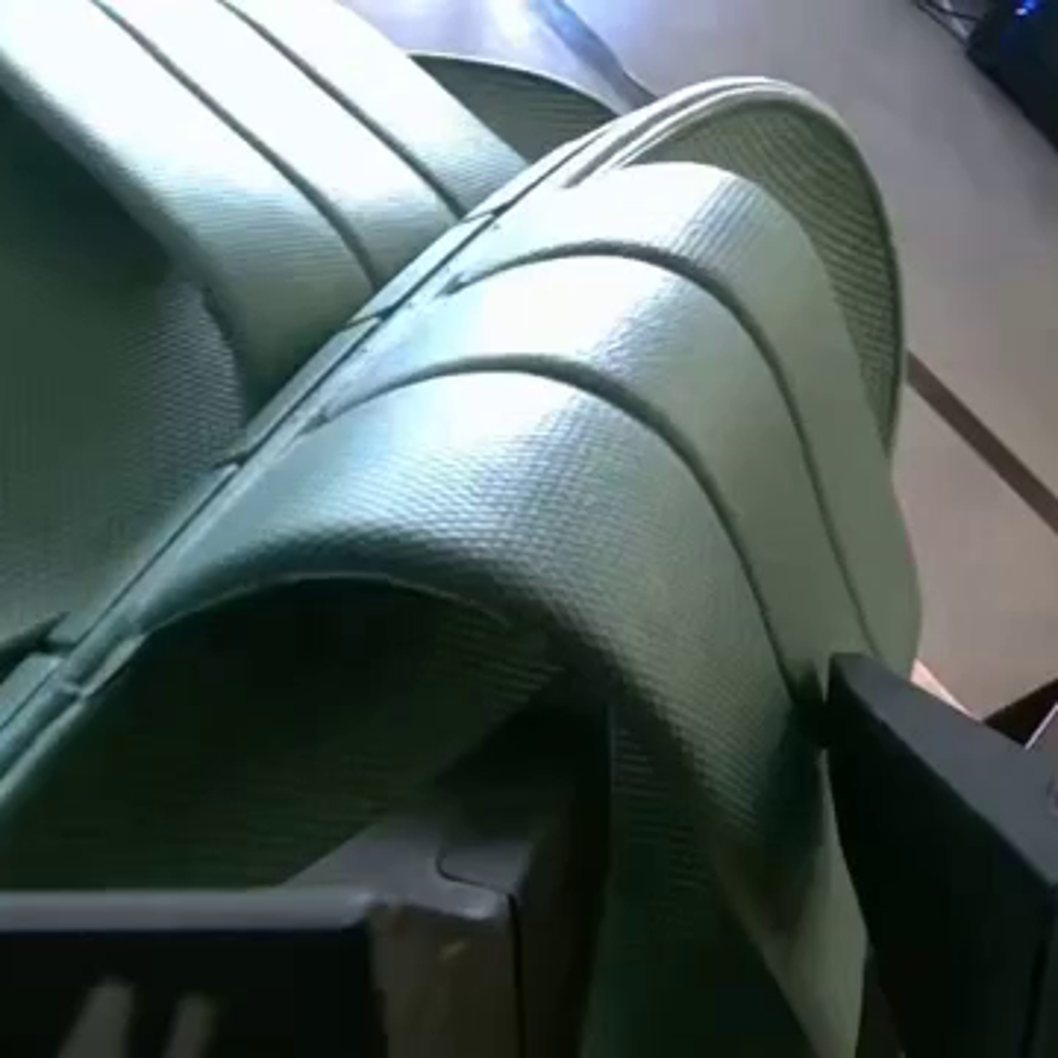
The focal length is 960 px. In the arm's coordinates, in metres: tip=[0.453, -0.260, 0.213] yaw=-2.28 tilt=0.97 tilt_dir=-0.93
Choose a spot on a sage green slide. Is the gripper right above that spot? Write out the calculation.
Sage green slide: at (562, 442)
Going straight down, the gripper lands at: (734, 692)
Gap right in the picture ≈ -0.027 m
Gap up in the picture ≈ 0.010 m
Picture right, in the arm's axes = (cos(yaw), sin(yaw)) = (cos(-2.28), sin(-2.28)) = (-0.651, -0.759)
Picture up, in the arm's axes = (-sin(yaw), cos(yaw)) = (0.759, -0.651)
Move = gap right × picture right + gap up × picture up = -0.027 × (-0.651, -0.759) + 0.010 × (0.759, -0.651) = (0.025, 0.014) m
Target = tip + move = (0.453, -0.260) + (0.025, 0.014) = (0.478, -0.246) m
Length of the move = √(0.025² + 0.014²) = 0.029 m
Lined up (within 0.02 m)? 0.029 ≥ 0.02, so no
